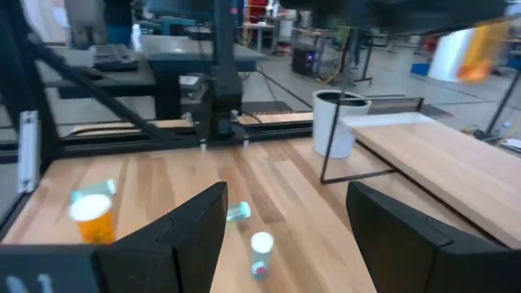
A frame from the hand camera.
1. Current distance from fingertips to the white cap at 263,238?
A) 235 mm
B) 487 mm
C) 1008 mm
D) 114 mm
A)
